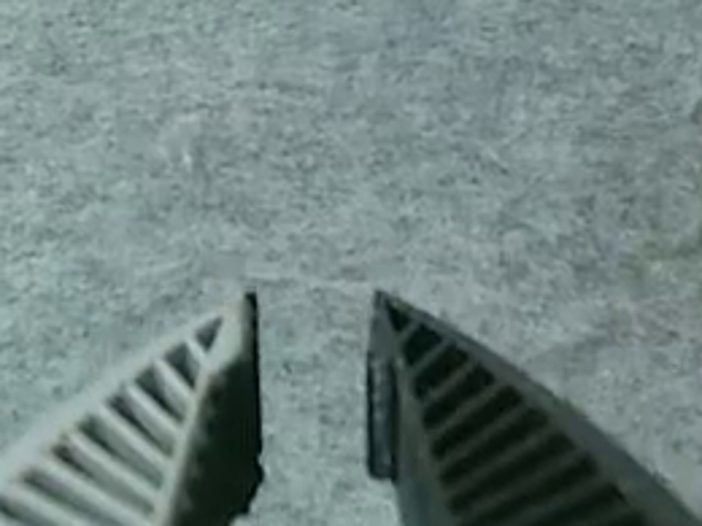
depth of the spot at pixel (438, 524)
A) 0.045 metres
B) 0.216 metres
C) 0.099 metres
C) 0.099 metres

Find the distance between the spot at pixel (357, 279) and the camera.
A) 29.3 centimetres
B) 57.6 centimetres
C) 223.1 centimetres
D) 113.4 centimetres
A) 29.3 centimetres

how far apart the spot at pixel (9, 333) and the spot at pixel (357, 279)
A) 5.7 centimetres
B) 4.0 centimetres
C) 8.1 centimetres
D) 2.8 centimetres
C) 8.1 centimetres

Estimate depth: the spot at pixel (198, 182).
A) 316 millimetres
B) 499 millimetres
A) 316 millimetres

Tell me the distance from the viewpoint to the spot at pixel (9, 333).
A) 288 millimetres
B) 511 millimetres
A) 288 millimetres

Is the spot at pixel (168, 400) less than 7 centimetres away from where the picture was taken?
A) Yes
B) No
B) No

